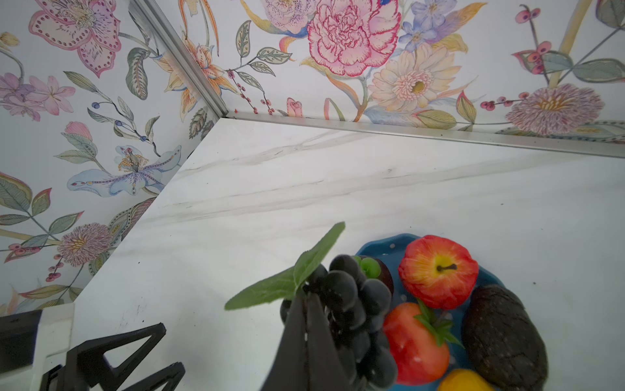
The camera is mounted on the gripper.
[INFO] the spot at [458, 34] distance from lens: 290 millimetres
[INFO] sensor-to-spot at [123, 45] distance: 455 millimetres
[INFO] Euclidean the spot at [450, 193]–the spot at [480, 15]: 212 millimetres
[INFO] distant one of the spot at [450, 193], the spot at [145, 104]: the spot at [145, 104]
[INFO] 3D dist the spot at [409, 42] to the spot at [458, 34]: 60 millimetres
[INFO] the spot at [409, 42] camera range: 322 millimetres
